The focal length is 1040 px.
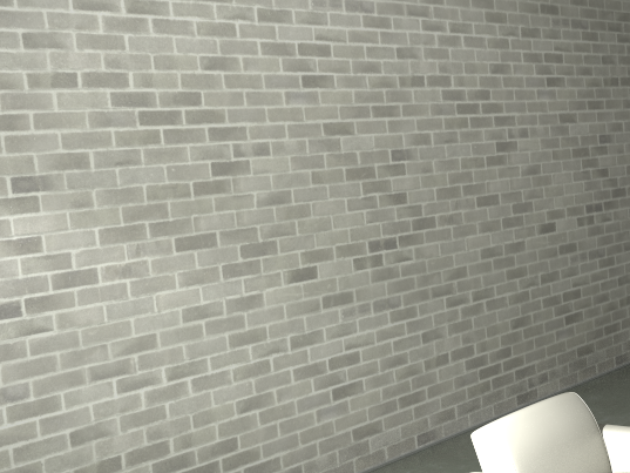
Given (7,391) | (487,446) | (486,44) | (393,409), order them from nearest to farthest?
(487,446) → (7,391) → (393,409) → (486,44)

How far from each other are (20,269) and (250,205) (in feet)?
4.31

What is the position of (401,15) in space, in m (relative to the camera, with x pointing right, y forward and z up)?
(0.53, 6.33, 1.34)

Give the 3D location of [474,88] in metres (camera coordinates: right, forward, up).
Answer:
(1.05, 6.82, 0.98)

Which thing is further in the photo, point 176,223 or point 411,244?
point 411,244

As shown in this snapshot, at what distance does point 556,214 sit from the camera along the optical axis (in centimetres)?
747

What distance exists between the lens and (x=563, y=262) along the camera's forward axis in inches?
296

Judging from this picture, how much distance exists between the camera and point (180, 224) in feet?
16.9

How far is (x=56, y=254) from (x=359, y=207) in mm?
1944

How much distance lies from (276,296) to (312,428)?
0.78 metres

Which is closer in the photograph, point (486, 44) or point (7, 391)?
point (7, 391)

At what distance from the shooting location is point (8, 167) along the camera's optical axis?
455cm

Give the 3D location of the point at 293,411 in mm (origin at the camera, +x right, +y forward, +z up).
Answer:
(-111, 5639, -944)

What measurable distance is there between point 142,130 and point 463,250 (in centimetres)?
252

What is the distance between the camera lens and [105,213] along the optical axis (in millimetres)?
4863

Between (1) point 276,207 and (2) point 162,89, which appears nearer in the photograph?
(2) point 162,89

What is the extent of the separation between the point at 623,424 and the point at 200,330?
2871 mm

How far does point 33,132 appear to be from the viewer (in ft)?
15.2

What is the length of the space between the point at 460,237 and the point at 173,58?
2398mm

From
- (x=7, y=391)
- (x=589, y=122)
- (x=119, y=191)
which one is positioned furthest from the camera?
(x=589, y=122)

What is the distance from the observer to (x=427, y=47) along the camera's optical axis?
6.49m

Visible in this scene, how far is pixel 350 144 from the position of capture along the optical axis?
599 cm

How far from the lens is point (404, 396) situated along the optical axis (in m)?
6.26
